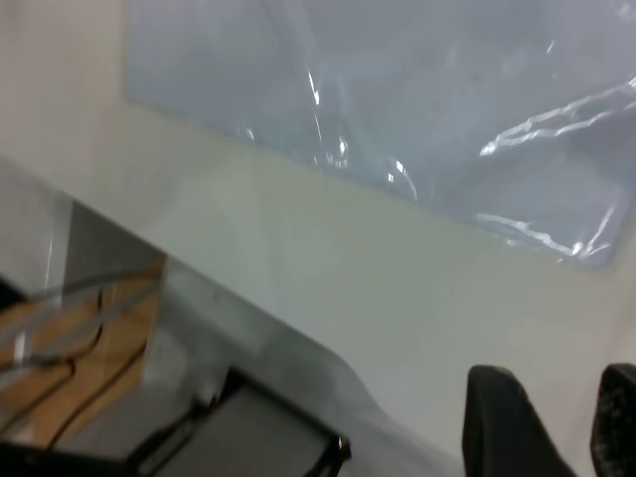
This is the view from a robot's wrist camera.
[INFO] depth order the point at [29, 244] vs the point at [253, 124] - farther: The point at [29, 244]
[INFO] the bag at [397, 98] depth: 33.4 centimeters
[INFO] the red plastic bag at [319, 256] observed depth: Not visible
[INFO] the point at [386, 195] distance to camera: 36.1 centimeters
